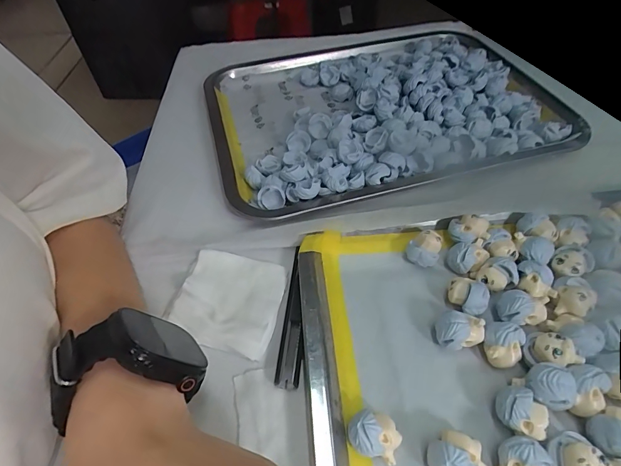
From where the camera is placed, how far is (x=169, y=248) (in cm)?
29.8

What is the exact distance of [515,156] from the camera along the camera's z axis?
1.150 ft

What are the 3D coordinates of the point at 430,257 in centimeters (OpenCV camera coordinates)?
(9.0, 1.8, 27.8)

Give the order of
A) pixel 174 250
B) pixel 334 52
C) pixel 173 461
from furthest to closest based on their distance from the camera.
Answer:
pixel 334 52, pixel 174 250, pixel 173 461

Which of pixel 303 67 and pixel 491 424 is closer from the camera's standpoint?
pixel 491 424

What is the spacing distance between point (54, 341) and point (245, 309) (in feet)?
0.368

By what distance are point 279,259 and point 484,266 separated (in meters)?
0.152

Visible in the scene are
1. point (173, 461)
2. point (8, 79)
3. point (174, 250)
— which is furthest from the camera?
point (174, 250)

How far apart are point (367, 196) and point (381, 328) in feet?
0.366

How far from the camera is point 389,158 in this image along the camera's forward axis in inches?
12.80

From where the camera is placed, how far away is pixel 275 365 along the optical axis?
241 millimetres

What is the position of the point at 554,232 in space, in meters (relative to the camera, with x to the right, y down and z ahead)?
(0.188, 0.000, 0.285)

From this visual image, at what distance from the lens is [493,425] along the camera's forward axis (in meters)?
0.213

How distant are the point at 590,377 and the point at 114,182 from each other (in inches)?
13.40

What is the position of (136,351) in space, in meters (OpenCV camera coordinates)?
(-0.077, 0.052, 0.162)

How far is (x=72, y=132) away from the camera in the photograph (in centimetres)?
24.1

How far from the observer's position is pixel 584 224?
0.288 meters

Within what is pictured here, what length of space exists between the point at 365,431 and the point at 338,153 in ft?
0.756

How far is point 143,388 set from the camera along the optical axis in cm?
16.7

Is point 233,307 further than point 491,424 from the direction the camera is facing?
Yes

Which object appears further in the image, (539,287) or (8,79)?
(539,287)

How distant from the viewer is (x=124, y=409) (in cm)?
15.6

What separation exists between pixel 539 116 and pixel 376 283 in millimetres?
268
